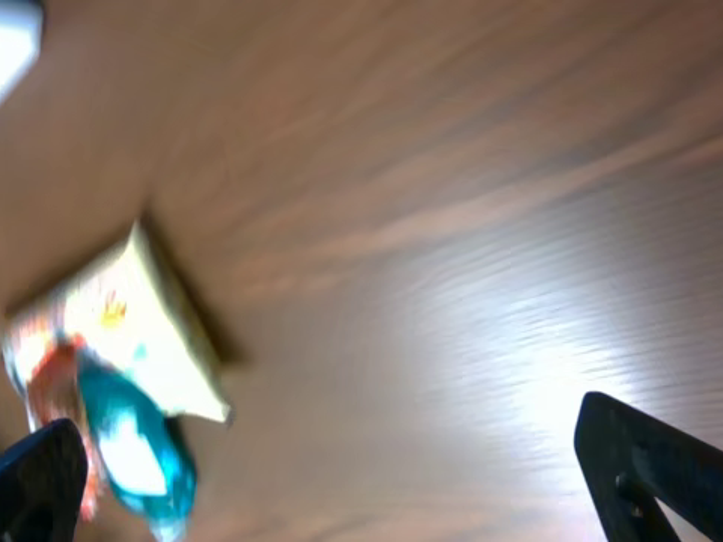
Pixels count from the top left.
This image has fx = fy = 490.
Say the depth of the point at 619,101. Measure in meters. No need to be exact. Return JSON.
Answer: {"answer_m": 0.20}
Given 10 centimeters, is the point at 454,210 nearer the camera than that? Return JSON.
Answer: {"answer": false}
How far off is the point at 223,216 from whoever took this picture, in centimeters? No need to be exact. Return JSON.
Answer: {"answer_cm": 28}
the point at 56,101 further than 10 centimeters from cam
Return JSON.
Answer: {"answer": true}
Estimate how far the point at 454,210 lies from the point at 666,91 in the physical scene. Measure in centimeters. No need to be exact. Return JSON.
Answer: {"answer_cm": 9}
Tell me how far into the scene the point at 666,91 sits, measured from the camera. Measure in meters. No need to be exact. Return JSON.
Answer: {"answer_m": 0.20}
